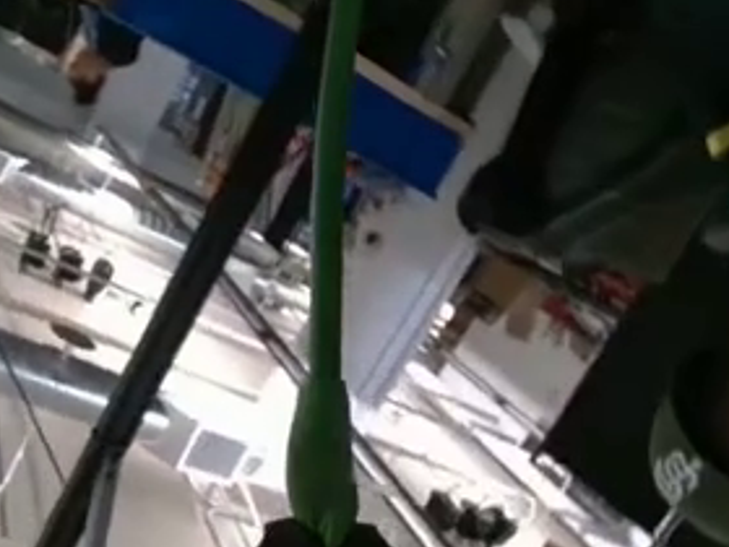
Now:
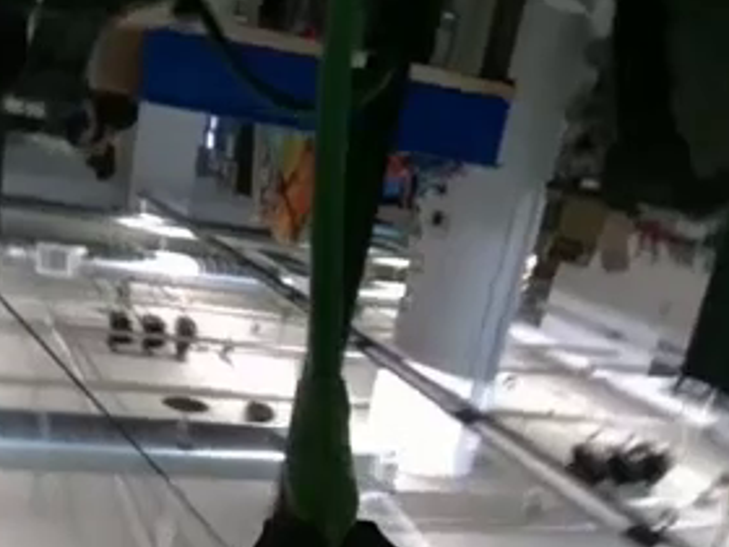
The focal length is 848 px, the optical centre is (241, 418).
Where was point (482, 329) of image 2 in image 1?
[381, 357]
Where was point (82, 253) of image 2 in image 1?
[20, 165]
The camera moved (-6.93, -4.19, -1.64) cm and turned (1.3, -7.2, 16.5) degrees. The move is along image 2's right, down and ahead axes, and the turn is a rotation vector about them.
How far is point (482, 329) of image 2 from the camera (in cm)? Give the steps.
Same point in image 1: (381, 357)
Lens distortion: small
Corrected for the turn = (381, 357) rotated by (-1.3, 7.2, -16.5) degrees = (470, 321)
Parallax in x = 470 - 482 = -12 px
Pixels from centre = 470 - 241 = 229 px
Depth = (focal length * move right - pixels from centre * move ahead) / parallax = (848 * (-6.93) - 229 * (-1.64)) / (-12) = (-5876.64 - (-375.56)) / (-12) = -5501.08 / (-12) = 458.4 cm
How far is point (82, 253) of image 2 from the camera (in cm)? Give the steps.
Same point in image 1: (20, 165)
Lens distortion: small
Corrected for the turn = (20, 165) rotated by (-1.3, 7.2, -16.5) degrees = (73, 248)
Parallax in x = 73 - 82 = -9 px, too small to triangulate
Depth by eye: about 554.4 cm
